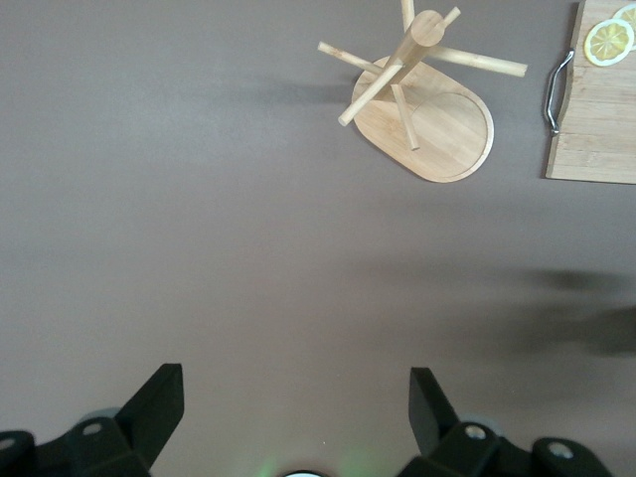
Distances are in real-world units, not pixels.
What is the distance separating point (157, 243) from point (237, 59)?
1.002 feet

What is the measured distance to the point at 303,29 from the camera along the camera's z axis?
537 mm

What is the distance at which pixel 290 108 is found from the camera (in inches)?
22.09

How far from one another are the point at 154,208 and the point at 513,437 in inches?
28.58

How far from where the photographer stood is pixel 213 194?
591 mm

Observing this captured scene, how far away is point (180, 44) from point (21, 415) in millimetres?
694

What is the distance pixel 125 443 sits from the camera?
0.097 metres

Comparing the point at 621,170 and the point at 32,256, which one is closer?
the point at 621,170

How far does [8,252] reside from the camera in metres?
0.616

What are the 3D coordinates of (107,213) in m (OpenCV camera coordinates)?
(-0.334, -0.046, 0.600)

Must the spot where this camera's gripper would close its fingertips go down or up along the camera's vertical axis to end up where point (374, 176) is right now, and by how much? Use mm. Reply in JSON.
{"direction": "up", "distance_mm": 162}

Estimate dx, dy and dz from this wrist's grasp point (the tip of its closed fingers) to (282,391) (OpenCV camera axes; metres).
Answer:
(-0.056, 0.194, 0.501)

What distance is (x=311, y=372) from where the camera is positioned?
65.6 cm

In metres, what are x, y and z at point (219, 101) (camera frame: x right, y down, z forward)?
(-0.149, -0.206, 0.560)

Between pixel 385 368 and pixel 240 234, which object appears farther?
pixel 385 368

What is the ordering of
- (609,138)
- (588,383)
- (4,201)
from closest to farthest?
(609,138) → (4,201) → (588,383)

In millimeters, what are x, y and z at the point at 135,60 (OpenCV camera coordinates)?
(-267, -263, 549)

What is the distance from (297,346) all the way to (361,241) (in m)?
0.207

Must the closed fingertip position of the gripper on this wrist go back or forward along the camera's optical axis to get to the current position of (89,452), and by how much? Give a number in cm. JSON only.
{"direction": "back", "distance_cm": 7.0}

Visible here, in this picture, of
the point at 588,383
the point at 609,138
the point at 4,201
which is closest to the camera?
the point at 609,138

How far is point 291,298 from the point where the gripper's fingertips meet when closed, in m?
0.465

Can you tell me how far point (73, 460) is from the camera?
94 millimetres

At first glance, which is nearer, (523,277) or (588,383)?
(523,277)

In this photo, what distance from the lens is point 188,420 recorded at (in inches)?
26.83

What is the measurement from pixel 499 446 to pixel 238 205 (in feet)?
1.755

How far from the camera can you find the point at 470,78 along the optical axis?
1.800 feet

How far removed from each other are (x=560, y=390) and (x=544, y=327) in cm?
12.4
